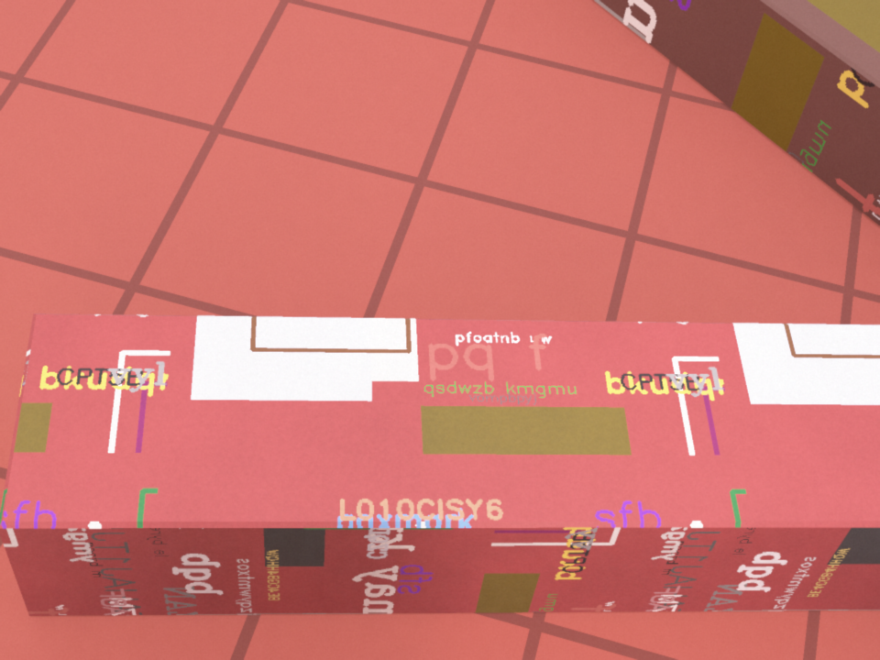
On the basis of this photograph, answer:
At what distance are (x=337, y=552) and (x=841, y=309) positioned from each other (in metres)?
0.14

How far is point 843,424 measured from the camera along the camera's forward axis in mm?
254

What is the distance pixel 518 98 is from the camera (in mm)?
351

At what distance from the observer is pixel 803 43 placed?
0.32 meters

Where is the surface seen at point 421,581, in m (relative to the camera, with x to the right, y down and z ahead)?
(-0.003, 0.046, 0.251)

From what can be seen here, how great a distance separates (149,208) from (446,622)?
0.404 ft

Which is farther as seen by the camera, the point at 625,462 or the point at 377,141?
the point at 377,141

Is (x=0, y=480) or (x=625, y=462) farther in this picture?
(x=0, y=480)

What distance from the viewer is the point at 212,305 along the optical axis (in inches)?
11.93

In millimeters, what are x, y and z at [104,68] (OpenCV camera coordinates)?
(-85, -66, 345)

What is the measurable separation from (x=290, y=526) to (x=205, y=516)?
14 millimetres

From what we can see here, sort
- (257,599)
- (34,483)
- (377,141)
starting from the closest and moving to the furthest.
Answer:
(34,483) < (257,599) < (377,141)

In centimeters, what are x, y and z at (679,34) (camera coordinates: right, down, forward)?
(6.3, -7.7, 35.6)

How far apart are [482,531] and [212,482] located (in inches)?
1.87

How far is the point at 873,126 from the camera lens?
32.0 cm

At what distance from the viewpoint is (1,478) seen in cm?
27.3

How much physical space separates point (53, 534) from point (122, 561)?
1.4cm

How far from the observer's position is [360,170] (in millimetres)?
331

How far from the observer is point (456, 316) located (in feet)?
1.01

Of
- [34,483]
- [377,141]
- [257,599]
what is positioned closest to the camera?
[34,483]

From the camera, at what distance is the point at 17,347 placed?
0.958 ft

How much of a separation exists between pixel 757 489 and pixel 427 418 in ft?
0.20
